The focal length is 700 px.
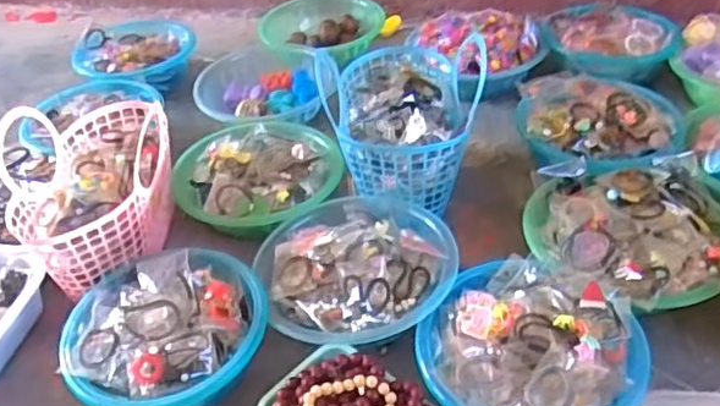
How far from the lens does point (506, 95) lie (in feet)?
3.871

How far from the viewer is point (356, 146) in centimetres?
91.1

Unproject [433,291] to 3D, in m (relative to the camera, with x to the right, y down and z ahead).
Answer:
(0.082, 0.100, 0.793)

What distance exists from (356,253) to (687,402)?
37.8cm

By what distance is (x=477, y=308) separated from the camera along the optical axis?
2.451ft

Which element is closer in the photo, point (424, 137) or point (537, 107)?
point (424, 137)

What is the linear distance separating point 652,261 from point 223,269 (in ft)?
1.619

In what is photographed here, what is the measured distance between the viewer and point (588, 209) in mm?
848

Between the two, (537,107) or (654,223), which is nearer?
(654,223)

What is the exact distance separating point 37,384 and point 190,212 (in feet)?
0.945

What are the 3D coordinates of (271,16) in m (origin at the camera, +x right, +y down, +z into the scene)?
(-0.176, -0.373, 1.404)

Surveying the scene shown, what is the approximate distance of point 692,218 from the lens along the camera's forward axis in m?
0.838

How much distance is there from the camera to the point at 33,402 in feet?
2.612

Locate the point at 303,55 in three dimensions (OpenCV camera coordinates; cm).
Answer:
(-10.3, -26.8, 128.0)

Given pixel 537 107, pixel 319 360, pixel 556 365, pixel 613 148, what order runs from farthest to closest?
pixel 537 107 > pixel 613 148 > pixel 319 360 > pixel 556 365

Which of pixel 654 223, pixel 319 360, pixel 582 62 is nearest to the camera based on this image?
pixel 319 360

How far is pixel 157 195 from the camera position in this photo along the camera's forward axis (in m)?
0.894

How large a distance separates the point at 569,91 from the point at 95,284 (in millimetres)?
730

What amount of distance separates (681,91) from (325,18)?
2.235 feet

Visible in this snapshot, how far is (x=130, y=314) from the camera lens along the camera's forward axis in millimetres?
768

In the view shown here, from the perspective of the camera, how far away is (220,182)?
966 mm

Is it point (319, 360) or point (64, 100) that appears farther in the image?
point (64, 100)

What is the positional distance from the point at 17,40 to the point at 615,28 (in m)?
1.250
